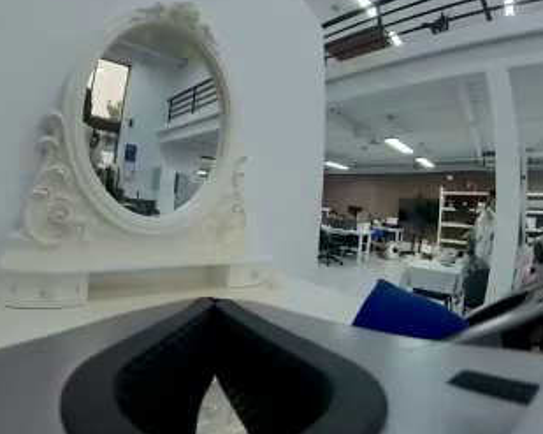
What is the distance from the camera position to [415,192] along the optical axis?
6411 millimetres

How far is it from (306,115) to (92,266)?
1073 mm

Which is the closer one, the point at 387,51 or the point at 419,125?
the point at 387,51

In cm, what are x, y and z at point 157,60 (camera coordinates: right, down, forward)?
(-32.1, -45.2, 63.4)

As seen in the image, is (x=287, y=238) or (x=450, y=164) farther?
(x=450, y=164)

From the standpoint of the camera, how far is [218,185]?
0.816 metres

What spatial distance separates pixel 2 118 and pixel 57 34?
25.0cm

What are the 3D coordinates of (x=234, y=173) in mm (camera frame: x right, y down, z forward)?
(-118, -142, 854)

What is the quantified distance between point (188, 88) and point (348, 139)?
4666mm

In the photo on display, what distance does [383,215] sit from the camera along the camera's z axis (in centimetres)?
654.2

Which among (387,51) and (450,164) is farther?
(450,164)

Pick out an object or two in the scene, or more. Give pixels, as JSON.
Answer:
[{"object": "seat", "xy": [222, 420]}]

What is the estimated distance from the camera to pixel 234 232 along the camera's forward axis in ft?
2.865

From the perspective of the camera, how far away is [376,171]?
20.207ft

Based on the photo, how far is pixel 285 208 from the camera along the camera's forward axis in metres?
1.099

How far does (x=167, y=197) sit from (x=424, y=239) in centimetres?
676.0

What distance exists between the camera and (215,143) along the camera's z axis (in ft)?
2.712

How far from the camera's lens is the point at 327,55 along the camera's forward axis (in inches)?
134.55
